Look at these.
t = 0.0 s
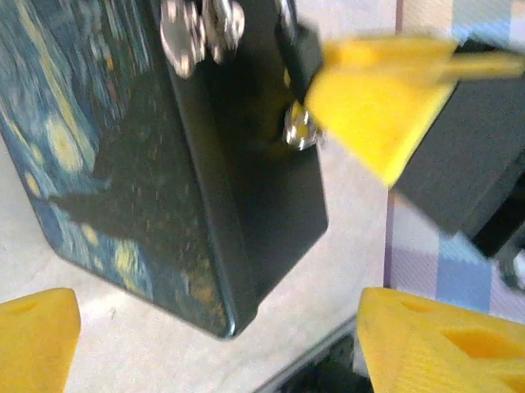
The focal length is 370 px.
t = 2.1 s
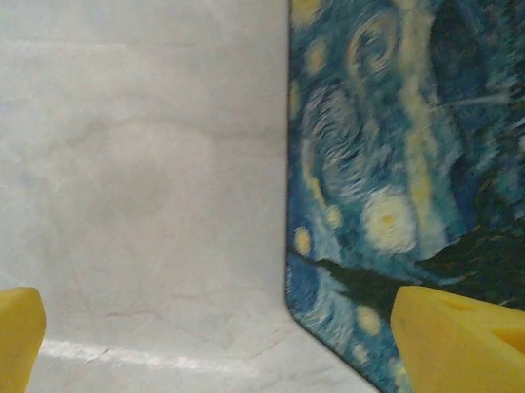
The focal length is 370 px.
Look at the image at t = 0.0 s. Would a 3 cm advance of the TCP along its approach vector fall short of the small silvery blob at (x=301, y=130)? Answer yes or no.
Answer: yes
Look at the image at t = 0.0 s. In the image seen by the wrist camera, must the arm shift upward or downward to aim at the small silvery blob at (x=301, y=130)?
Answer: up
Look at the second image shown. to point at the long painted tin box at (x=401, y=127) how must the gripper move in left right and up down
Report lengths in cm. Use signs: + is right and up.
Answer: [+8, +2]
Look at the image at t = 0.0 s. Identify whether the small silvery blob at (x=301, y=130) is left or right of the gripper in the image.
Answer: right
